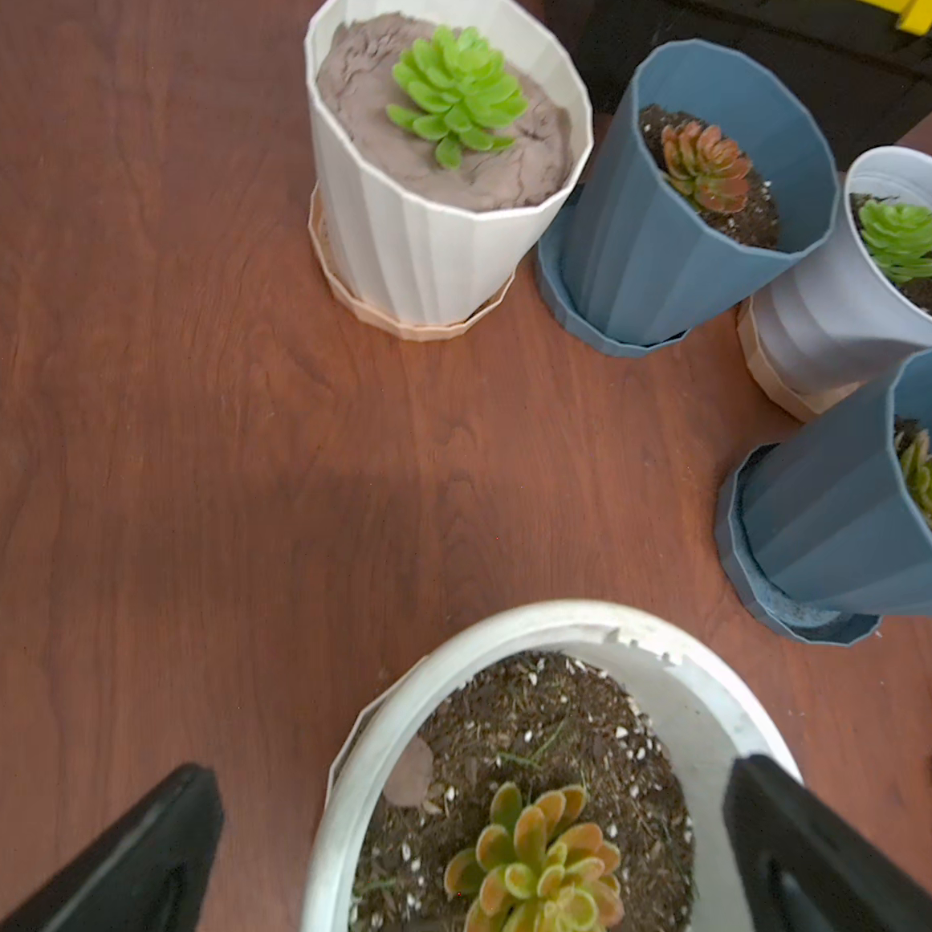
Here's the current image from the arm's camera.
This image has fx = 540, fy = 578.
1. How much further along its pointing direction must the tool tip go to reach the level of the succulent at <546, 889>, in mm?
40 mm
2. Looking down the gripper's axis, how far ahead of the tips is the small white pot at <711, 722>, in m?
0.073 m
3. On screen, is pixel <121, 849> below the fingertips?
Yes
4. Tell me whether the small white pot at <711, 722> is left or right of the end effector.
Right
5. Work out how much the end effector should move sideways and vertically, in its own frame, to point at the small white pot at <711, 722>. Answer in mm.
Right: 84 mm, then down: 74 mm
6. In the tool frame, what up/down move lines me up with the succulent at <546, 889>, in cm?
Down: 10.9 cm
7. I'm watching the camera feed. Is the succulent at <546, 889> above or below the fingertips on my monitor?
Below
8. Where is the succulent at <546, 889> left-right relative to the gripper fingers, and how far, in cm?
Right: 2.3 cm
